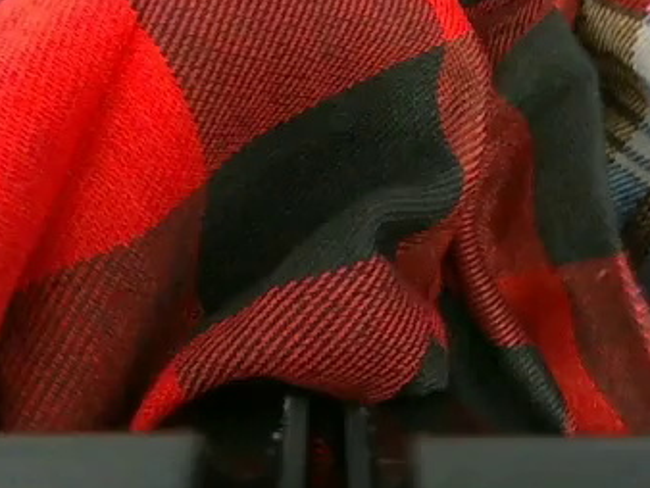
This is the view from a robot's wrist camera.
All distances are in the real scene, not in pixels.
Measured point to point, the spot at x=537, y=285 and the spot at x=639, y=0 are 5.0 cm apart.
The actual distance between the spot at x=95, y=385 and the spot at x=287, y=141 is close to 4.0 cm.
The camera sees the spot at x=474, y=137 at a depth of 10.6 cm.
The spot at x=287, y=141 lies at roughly 10.2 cm from the camera.
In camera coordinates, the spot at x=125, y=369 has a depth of 9.7 cm.
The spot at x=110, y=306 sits 9.5 cm from the camera.
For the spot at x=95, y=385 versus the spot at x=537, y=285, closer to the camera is the spot at x=95, y=385.
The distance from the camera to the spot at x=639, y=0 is 12.2 cm.
